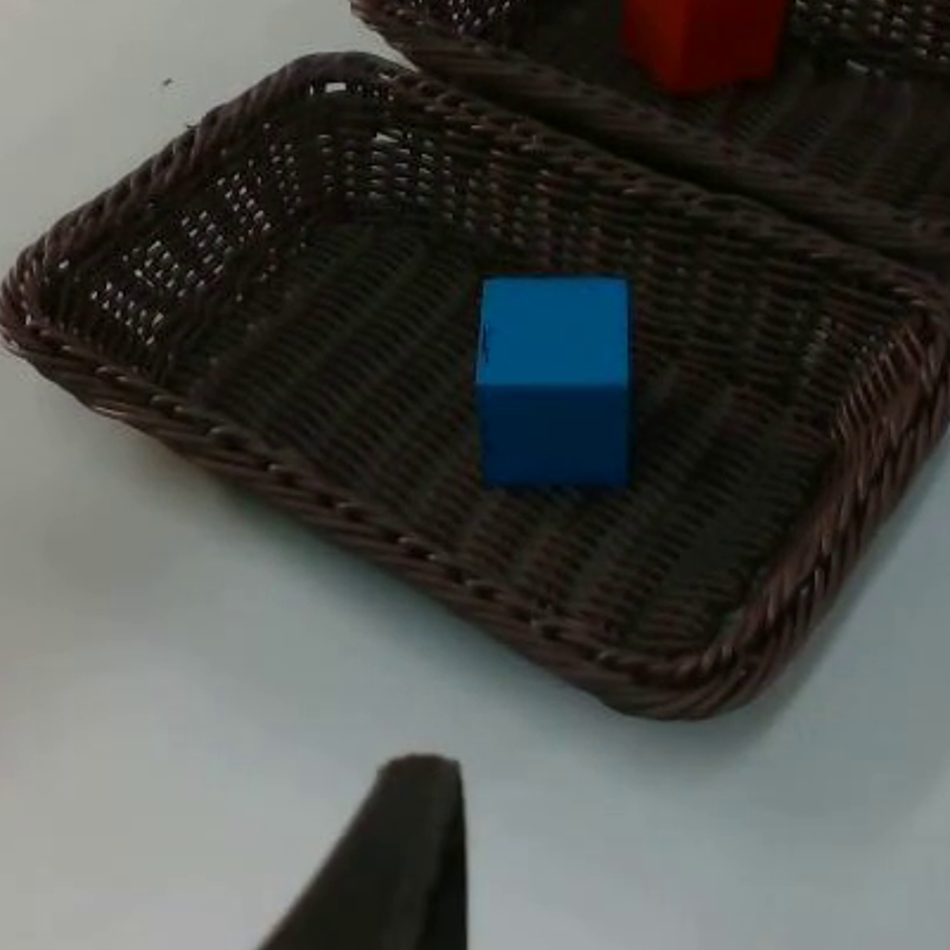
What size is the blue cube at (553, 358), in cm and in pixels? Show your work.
Physical size ≈ 7.1 cm
Edges: (553, 275), (553, 486)
Size in pixels = 486 − 275 = 211 px
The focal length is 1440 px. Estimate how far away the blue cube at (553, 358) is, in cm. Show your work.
Distance = focal length × physical size / size in pixels = 1440 × 7.1 / 211 = 48.5 cm
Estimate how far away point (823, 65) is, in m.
0.638
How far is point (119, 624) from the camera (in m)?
0.467
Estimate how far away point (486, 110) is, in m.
0.548
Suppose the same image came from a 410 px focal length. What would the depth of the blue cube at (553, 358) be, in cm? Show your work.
Distance = focal length × physical size / size in pixels = 410 × 7.1 / 211 = 13.8 cm
